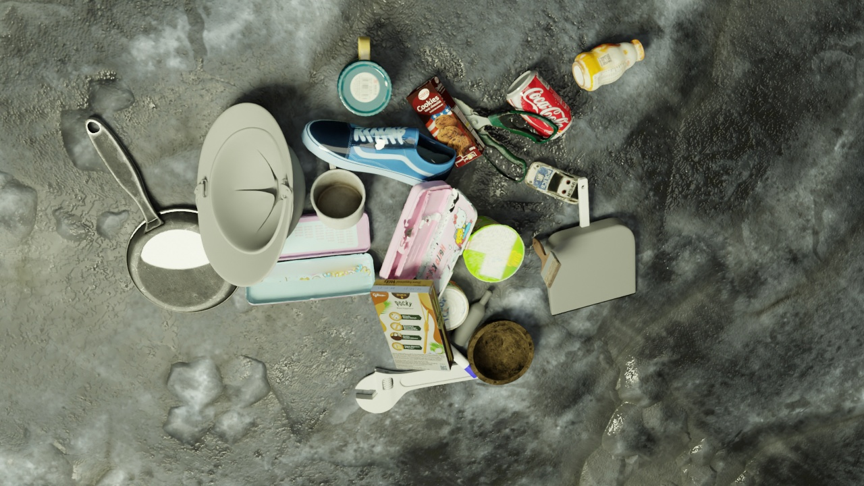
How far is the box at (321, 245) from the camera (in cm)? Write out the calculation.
Opposite edges: (245, 289), (375, 277)
Real size ≈ 21.7 cm
Size in the image = √((375 − 245)² + (289 − 277)²) = 131 px
Focal length ≈ 620 px
Distance from the camera = focal length × real size / size in the image = 620 × 21.7 / 131 = 102.7 cm
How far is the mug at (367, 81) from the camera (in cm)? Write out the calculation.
Opposite edges: (364, 36), (364, 116)
Real size ≈ 12.0 cm
Size in the image = 116 − 36 = 80 px
Distance from the camera = focal length × real size / size in the image = 620 × 12.0 / 80 = 93.0 cm
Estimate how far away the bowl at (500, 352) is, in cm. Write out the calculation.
Opposite edges: (466, 352), (534, 352)
Real size ≈ 12.3 cm
Size in the image = 534 − 466 = 68 px
Distance from the camera = focal length × real size / size in the image = 620 × 12.3 / 68 = 112.1 cm
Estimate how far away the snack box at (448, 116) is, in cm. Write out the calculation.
Opposite edges: (420, 86), (472, 160)
Real size ≈ 14.6 cm
Size in the image = √((472 − 420)² + (160 − 86)²) = 90 px
Distance from the camera = focal length × real size / size in the image = 620 × 14.6 / 90 = 100.6 cm
